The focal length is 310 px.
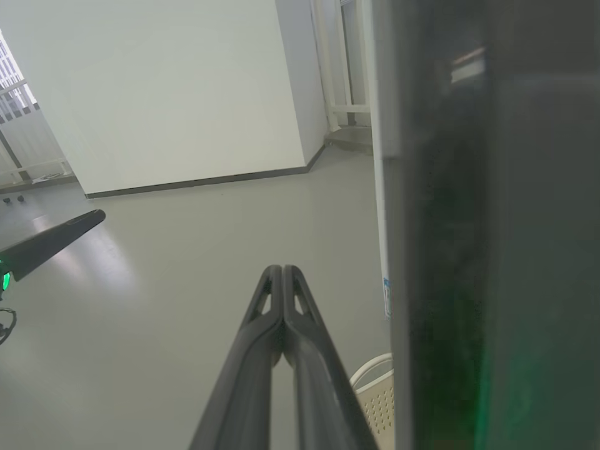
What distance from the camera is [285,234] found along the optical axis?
127.1 cm

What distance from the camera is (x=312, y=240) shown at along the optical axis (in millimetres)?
1201

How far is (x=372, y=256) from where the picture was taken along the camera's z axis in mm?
1037

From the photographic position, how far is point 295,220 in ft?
4.49

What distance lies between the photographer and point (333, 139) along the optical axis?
2.00 metres

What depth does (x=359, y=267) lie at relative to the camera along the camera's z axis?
3.215 feet

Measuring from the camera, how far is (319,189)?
164.0cm
